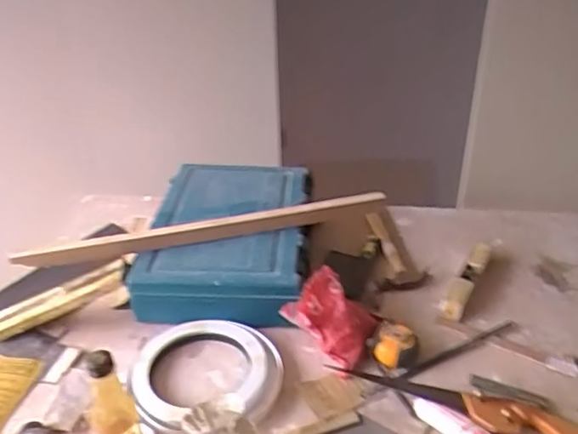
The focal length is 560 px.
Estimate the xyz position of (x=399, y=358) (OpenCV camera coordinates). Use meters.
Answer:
(0.170, 0.219, 0.868)

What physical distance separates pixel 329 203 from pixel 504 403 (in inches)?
17.49

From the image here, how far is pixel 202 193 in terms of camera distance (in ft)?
3.810

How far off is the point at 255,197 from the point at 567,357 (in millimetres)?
637

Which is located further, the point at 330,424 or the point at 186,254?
the point at 186,254

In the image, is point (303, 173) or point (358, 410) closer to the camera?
point (358, 410)

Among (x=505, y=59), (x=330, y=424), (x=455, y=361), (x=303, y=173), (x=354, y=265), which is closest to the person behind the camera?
(x=330, y=424)

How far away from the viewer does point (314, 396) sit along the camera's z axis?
0.834 meters

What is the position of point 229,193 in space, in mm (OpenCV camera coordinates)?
(-124, -49, 1180)

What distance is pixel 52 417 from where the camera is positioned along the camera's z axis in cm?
79.2

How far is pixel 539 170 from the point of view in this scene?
1.537 m

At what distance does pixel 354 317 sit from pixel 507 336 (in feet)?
0.852

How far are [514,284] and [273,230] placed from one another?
45.7 cm

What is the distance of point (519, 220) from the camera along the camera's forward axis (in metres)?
1.175

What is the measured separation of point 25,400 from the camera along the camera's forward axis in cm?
82.5

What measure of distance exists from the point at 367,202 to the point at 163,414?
51.8 centimetres

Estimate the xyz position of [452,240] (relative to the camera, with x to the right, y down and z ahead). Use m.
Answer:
(0.339, 0.048, 1.164)

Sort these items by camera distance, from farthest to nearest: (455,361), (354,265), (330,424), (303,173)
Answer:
(303,173) → (354,265) → (455,361) → (330,424)

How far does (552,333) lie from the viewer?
0.931 metres

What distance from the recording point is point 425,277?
1046mm

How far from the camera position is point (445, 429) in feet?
2.535

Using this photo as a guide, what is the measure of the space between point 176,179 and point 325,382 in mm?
547

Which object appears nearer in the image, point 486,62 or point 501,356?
point 501,356
